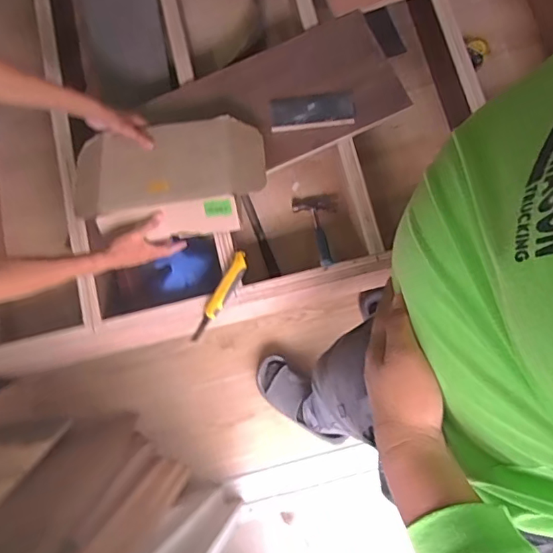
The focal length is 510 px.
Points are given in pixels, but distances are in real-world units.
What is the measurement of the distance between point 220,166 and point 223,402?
0.637 metres

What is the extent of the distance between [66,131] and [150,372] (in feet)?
1.997

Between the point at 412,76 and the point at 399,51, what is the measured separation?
6.6 cm

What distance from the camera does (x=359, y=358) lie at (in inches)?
24.92

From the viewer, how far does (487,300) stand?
0.948 feet

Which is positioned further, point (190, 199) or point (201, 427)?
point (201, 427)

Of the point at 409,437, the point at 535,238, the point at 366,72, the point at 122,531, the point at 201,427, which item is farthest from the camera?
the point at 201,427

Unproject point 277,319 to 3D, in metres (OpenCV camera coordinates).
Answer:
(0.008, 0.112, 1.346)

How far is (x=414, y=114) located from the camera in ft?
3.916

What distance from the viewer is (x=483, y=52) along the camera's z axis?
1.177 m

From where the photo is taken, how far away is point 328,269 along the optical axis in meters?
1.021

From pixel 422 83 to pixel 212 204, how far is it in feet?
2.172

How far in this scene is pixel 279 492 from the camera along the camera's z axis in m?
1.261

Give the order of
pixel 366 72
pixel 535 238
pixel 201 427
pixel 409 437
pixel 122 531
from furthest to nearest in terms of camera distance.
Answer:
pixel 201 427 > pixel 366 72 > pixel 122 531 > pixel 409 437 > pixel 535 238

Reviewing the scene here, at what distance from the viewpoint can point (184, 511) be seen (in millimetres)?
1093

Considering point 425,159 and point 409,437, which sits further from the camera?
point 425,159

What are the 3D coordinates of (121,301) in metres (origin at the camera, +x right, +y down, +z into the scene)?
(-0.360, 0.059, 1.225)

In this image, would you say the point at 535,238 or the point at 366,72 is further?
the point at 366,72

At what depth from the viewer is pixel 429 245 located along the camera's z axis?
35.3cm

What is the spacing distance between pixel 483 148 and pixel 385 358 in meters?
0.167

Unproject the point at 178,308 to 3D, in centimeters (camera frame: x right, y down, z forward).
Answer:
(-19.5, 6.3, 104.7)

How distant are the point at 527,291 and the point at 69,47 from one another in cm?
135.5

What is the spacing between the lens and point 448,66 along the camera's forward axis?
3.877 feet
